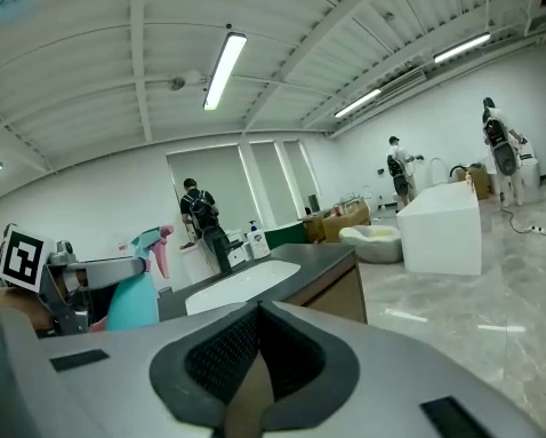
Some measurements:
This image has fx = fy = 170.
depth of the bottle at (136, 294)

173 millimetres

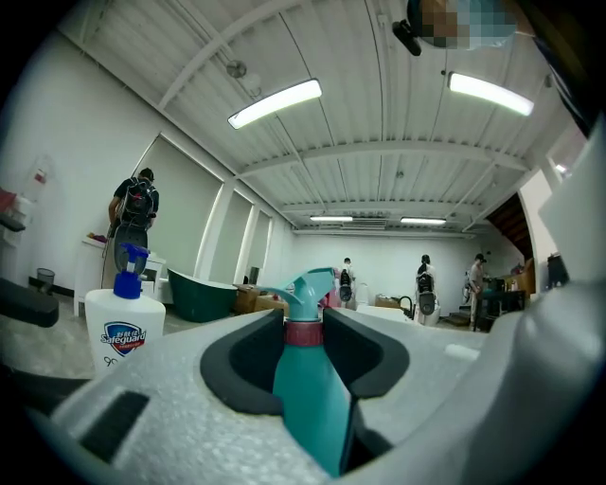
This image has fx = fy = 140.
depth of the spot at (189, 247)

2155 millimetres

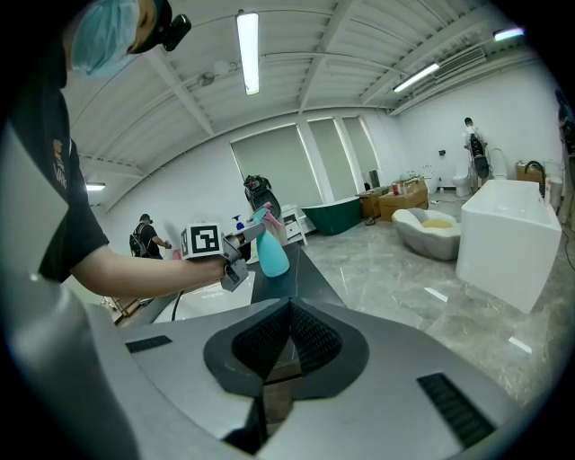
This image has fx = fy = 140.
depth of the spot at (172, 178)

2285 millimetres

